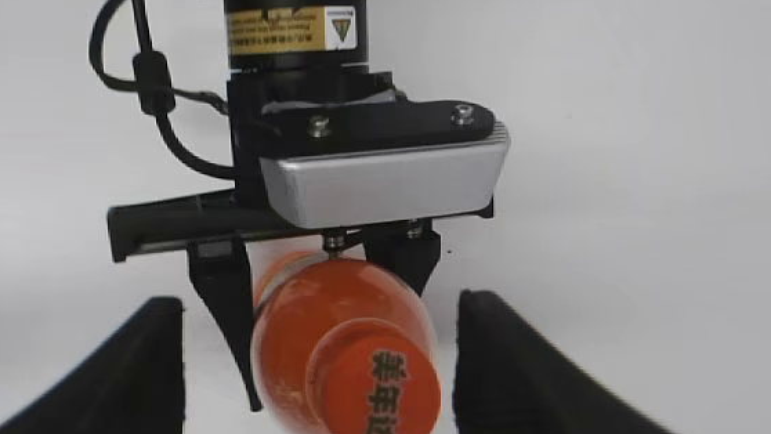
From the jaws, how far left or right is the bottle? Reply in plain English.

The lateral move that lines the hand up with the bottle is 6 mm right.

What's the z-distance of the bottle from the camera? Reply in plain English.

The distance between the lens and the bottle is 164 mm.

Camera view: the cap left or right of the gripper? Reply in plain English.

With the gripper as reference, the cap sits to the right.

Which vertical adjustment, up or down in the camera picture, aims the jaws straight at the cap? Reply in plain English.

To point straight at the cap, the robot's hand shifts in its camera picture down.

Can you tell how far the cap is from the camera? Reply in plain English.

The cap has a depth from the camera of 156 mm.

